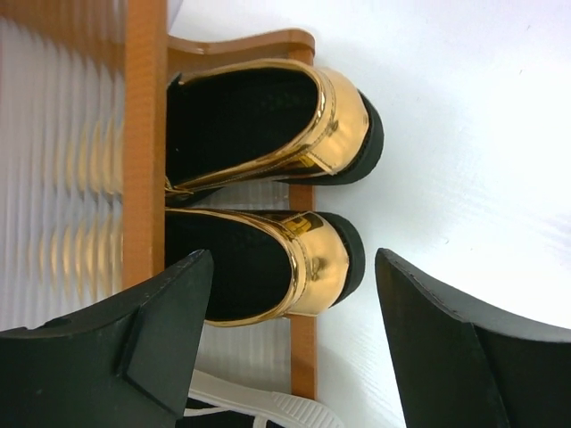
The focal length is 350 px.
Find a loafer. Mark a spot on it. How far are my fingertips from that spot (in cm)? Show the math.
Where the fingertips would meet: pixel (292, 259), depth: about 14.9 cm
Loafer: pixel (288, 120), depth: about 24.7 cm
Forward = object depth - fingertip depth = 24.7 - 14.9 = 9.8 cm
Right of the fingertips: about -0.2 cm
Down from the fingertips: about -8.6 cm
Total distance = sqrt(forward^2 + right^2 + down^2) = sqrt(9.8^2 + (-0.2)^2 + (-8.6)^2) = 13.0 cm
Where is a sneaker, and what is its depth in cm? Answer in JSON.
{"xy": [220, 403], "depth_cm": 25.2}
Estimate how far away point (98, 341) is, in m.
0.066
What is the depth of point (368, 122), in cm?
22.6
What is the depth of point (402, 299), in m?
0.110
